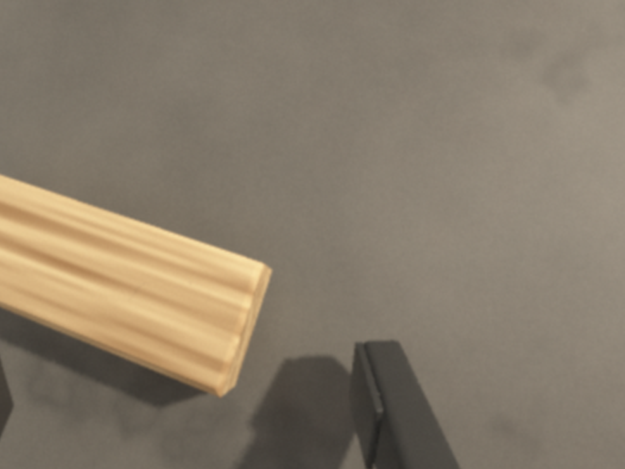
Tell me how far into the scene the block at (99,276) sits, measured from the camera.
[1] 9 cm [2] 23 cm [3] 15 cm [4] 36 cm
[1] 9 cm
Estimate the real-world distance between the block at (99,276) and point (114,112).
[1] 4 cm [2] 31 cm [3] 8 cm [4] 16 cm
[1] 4 cm
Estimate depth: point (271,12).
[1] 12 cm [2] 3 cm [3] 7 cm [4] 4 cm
[1] 12 cm
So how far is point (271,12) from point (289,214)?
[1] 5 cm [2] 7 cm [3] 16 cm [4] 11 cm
[1] 5 cm
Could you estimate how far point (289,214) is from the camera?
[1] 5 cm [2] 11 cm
[2] 11 cm
